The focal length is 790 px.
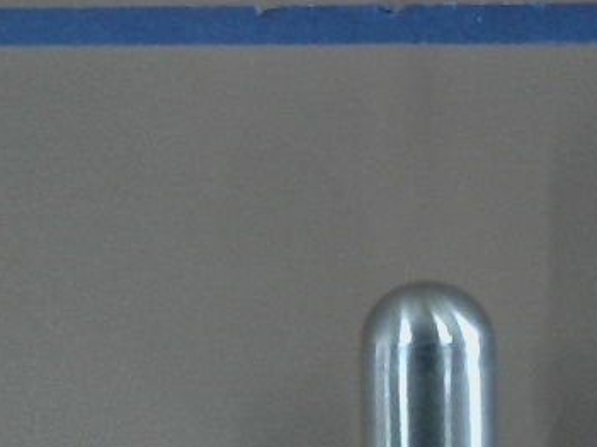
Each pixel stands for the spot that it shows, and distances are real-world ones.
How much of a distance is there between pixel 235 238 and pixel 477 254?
62 mm

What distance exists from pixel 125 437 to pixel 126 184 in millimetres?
68

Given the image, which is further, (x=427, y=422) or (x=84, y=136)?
(x=84, y=136)

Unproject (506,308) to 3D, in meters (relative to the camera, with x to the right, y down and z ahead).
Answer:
(0.052, 0.021, 0.195)

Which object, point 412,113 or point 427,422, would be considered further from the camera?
point 412,113

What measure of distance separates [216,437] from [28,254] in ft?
0.229

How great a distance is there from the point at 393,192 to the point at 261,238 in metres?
0.036

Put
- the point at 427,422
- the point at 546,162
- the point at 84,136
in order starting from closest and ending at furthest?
the point at 427,422
the point at 546,162
the point at 84,136

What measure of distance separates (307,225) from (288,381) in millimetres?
41

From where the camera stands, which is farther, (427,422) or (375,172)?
(375,172)

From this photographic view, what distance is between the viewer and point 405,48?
19.4cm

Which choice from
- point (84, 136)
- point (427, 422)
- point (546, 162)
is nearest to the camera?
point (427, 422)

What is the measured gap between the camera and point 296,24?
198 mm

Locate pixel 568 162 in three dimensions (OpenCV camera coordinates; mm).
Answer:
(66, -15, 189)

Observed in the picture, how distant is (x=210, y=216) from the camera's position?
207 mm

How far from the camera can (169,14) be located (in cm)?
20.4

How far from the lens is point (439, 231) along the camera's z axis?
19.6cm

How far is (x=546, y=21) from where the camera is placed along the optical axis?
0.187 meters

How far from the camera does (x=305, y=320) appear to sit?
205 millimetres

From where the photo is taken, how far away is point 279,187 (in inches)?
8.00

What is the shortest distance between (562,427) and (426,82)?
9.3cm

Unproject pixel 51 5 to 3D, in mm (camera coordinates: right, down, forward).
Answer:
(-63, -56, 210)

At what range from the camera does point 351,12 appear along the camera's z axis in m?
0.196
